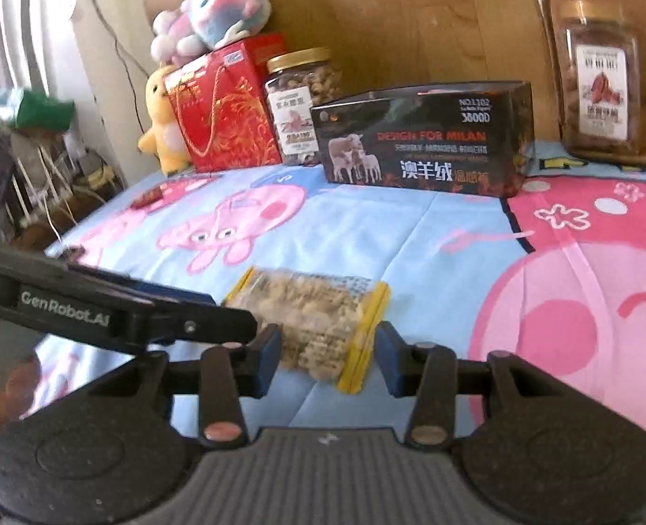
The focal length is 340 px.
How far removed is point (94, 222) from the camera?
21.05 inches

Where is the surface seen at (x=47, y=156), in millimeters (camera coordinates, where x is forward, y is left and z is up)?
(673, 726, 268)

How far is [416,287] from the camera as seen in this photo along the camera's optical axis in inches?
7.52

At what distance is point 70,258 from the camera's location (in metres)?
0.399

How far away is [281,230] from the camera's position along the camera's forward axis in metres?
0.295

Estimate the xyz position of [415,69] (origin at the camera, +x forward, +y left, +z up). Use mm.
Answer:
(443, -135, 282)

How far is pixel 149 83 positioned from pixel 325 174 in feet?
1.529

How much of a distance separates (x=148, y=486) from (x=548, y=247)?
222 millimetres

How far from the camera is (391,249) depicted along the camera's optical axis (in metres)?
0.229

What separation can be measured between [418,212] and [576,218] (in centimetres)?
12.3

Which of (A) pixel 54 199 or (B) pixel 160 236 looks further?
(A) pixel 54 199

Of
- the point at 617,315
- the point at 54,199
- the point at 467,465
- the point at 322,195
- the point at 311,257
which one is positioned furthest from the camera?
the point at 54,199

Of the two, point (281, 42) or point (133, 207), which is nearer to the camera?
point (281, 42)

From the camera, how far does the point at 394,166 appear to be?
30.2cm

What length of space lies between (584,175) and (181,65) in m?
0.612

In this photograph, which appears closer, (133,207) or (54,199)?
(133,207)

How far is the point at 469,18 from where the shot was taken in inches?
13.97

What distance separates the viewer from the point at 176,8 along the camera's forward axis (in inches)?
21.56

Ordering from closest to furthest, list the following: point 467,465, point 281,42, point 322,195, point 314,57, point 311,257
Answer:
point 467,465, point 311,257, point 322,195, point 314,57, point 281,42

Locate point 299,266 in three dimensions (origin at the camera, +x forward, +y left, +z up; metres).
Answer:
(0.243, 0.016, -0.002)

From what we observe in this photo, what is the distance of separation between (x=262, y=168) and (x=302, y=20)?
0.264 meters

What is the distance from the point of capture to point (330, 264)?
9.22 inches

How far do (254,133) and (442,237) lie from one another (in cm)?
36.9
